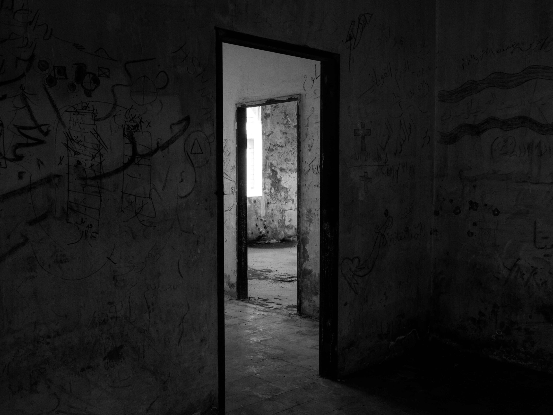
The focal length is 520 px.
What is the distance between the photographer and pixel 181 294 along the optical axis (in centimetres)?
294

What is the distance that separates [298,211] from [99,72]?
11.2ft

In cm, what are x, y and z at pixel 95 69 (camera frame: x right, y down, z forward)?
(-89, -68, 255)

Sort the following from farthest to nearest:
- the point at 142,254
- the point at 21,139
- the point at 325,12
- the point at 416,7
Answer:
the point at 416,7 → the point at 325,12 → the point at 142,254 → the point at 21,139

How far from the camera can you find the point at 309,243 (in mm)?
5564

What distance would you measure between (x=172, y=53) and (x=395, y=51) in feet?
6.79

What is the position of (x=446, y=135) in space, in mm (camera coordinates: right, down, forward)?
(1469, -625, 4502)

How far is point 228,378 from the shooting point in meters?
3.85

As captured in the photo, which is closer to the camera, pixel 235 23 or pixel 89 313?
pixel 89 313

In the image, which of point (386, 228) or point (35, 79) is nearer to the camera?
point (35, 79)

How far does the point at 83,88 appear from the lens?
251cm

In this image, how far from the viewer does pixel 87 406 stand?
259 cm

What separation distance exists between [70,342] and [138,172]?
0.91 m

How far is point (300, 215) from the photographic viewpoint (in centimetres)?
562

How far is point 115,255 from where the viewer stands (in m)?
2.67

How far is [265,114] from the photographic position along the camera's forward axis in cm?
1094

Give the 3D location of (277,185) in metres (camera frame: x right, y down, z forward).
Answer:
(0.01, -0.47, 11.12)

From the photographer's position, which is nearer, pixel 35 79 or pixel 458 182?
pixel 35 79

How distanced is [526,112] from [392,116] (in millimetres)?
1014

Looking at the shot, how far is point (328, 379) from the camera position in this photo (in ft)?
12.7

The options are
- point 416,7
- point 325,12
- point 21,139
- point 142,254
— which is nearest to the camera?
point 21,139

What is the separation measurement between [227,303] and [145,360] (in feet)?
11.0

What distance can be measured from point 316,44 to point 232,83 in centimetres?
278
